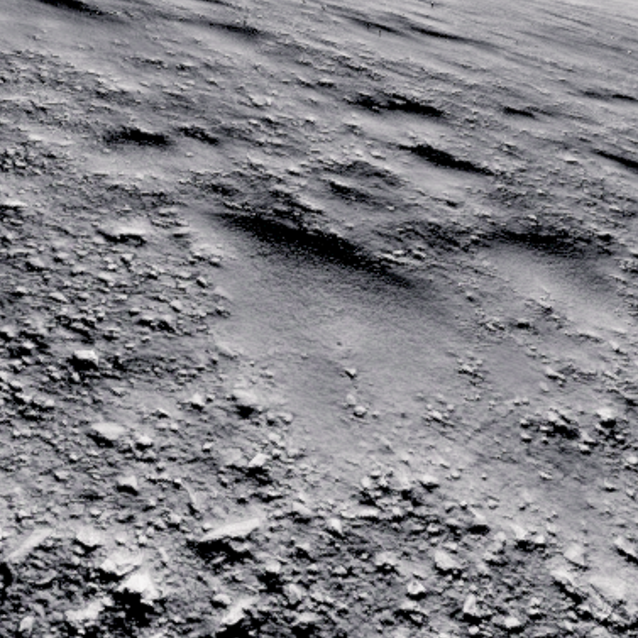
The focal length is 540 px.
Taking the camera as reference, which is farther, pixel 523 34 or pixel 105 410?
pixel 523 34

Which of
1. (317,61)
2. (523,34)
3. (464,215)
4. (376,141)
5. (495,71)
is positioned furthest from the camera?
(523,34)

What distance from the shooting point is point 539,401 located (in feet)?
8.03

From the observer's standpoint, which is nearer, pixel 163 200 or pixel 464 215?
pixel 163 200

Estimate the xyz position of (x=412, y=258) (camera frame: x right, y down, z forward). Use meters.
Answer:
(0.52, -0.34, 3.11)

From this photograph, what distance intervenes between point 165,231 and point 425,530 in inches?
72.8

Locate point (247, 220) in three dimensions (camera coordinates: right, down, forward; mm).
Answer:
(-399, -540, 2977)

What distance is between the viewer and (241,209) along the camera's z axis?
10.0 ft

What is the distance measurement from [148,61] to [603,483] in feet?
14.4

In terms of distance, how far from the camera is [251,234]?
289 cm

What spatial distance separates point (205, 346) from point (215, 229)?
876 mm

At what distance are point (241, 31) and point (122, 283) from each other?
447 cm

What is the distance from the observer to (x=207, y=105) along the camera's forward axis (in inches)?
159

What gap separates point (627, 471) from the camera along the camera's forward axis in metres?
2.27

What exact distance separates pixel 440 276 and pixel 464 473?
1283 mm

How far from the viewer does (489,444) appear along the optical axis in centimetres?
219

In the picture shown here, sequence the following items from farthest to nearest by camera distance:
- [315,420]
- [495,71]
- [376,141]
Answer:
1. [495,71]
2. [376,141]
3. [315,420]

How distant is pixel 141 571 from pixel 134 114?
3.10 meters

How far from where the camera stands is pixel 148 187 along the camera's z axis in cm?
299

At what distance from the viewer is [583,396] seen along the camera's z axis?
255 centimetres

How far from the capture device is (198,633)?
4.62 ft

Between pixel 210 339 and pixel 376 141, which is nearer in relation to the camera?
pixel 210 339

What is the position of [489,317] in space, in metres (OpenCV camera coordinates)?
(0.87, -0.01, 2.85)
